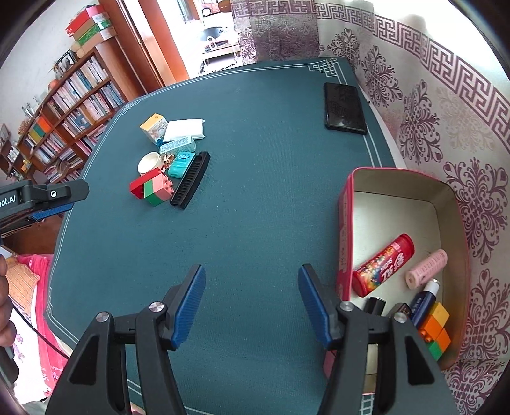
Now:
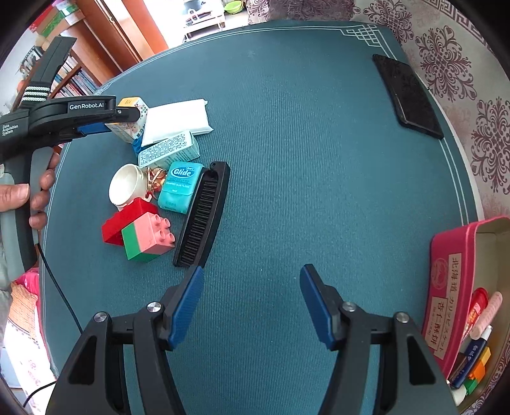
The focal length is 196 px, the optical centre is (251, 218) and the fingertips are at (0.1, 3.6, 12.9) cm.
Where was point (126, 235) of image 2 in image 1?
[146, 185]
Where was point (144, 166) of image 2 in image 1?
[163, 153]
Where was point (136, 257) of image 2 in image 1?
[150, 196]
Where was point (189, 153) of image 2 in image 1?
[189, 148]
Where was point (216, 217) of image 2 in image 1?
[198, 179]
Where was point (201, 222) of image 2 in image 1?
[188, 182]
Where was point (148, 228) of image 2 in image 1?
[160, 180]
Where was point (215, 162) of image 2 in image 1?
[202, 152]
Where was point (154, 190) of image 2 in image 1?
[167, 165]
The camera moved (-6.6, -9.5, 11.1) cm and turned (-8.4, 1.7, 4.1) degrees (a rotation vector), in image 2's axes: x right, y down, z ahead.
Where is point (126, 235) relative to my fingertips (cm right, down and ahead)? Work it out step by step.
Same point in image 1: (146, 185)
Lens distortion: too large to triangulate
Estimated depth ~ 15.4 cm
Right of the camera ~ -11.5 cm
Down from the camera ~ 1.6 cm
Offset = (right, down, depth) - fingertips = (-11.5, 1.6, 15.4) - (0.1, 3.6, 12.9) = (-11.6, -2.0, 2.5) cm
If I closed now, would that point be between the fingertips? no
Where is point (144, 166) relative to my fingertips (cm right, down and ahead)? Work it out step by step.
Same point in image 1: (163, 153)
Lens distortion: too large to triangulate
Estimated depth ~ 17.3 cm
Right of the camera ~ -10.9 cm
Down from the camera ~ -5.2 cm
Offset = (right, down, depth) - fingertips = (-10.9, -5.2, 17.3) - (0.1, 3.6, 12.9) = (-11.0, -8.8, 4.4) cm
If I closed now, would that point be between the fingertips? no
